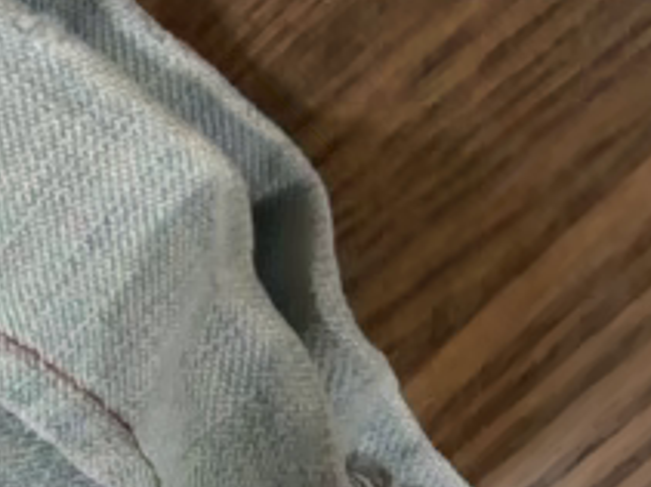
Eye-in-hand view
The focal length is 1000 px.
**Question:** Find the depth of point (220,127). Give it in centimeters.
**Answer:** approximately 8.0 cm

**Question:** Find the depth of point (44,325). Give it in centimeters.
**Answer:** approximately 8.8 cm

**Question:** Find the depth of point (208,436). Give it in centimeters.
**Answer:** approximately 8.6 cm

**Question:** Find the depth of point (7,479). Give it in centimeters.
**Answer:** approximately 9.5 cm

